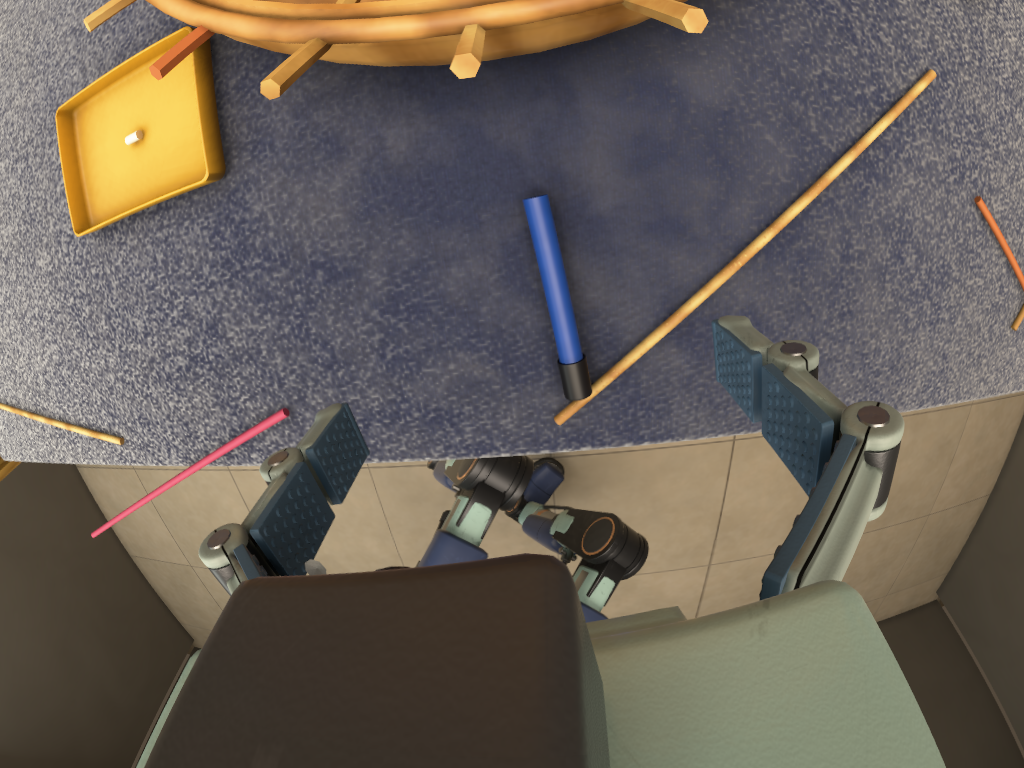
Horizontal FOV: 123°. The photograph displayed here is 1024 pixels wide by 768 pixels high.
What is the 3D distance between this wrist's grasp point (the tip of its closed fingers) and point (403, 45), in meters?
0.169

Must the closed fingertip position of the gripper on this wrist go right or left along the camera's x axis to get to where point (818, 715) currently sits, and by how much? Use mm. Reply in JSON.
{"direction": "right", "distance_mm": 21}

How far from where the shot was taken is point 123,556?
1.559 m

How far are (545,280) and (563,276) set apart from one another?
1.2 centimetres

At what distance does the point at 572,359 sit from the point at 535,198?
108 mm

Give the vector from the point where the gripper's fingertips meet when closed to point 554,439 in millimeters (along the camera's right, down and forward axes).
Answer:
(26, 40, 191)

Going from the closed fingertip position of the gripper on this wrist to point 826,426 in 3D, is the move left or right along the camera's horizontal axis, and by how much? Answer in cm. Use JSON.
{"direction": "right", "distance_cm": 6.5}

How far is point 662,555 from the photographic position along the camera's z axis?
1.375m

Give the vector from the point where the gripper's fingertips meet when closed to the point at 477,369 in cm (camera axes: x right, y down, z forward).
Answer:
(-3.1, -1.3, 16.7)

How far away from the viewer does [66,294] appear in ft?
1.042

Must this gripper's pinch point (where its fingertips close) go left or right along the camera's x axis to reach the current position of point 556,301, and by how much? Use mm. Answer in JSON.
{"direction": "right", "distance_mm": 22}

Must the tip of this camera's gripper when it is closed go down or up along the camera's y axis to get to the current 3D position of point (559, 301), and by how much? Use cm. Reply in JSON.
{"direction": "up", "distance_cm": 5.5}

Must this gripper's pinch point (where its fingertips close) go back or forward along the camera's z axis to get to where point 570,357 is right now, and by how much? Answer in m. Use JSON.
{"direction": "forward", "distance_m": 0.140}

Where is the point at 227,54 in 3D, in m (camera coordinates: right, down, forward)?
(-0.200, -0.232, 0.235)

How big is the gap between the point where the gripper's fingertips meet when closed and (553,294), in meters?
0.138

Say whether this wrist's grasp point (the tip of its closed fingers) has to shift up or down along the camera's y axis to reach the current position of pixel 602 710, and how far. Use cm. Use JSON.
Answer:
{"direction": "down", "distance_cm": 2.5}

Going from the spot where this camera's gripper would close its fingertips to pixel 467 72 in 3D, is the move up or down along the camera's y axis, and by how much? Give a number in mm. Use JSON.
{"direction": "up", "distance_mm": 103}

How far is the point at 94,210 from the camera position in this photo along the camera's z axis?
0.919 ft

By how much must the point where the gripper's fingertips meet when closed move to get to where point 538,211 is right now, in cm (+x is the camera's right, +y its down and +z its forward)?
(1.0, -10.6, 10.0)
